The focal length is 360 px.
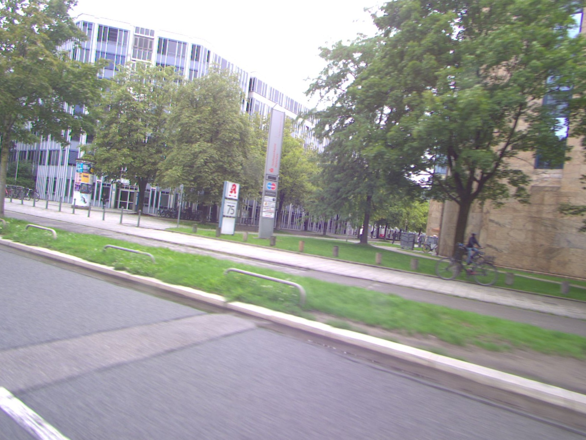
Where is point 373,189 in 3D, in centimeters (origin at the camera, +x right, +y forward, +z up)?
(475, 2115, 175)

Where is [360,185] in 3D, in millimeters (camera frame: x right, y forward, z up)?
(4044, 21487, 1978)

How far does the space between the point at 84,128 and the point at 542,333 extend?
54.6 feet

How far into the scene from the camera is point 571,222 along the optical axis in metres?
19.9

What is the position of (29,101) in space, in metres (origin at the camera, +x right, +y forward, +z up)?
(-8.95, 12.80, 3.87)

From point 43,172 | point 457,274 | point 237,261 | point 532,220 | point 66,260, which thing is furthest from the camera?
point 43,172

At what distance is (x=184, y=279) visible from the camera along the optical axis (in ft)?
23.5

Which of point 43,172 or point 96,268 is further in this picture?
point 43,172

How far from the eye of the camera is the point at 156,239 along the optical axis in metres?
14.2

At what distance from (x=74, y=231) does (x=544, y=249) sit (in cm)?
2397

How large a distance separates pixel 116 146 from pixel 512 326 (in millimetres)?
33454

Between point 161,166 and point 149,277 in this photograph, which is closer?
point 149,277

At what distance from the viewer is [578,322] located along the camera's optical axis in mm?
7346

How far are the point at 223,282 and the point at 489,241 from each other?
20.8 metres

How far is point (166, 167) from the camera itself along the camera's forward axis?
29225 mm

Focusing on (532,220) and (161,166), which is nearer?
(532,220)

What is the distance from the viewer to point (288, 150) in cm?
3690

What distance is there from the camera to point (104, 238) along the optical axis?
1211 centimetres

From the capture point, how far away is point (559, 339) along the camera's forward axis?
226 inches

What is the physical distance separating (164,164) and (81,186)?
828 centimetres

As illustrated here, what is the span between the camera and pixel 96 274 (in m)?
7.90

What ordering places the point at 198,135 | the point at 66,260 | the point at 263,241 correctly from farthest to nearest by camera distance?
the point at 198,135
the point at 263,241
the point at 66,260

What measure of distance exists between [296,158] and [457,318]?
99.0 feet
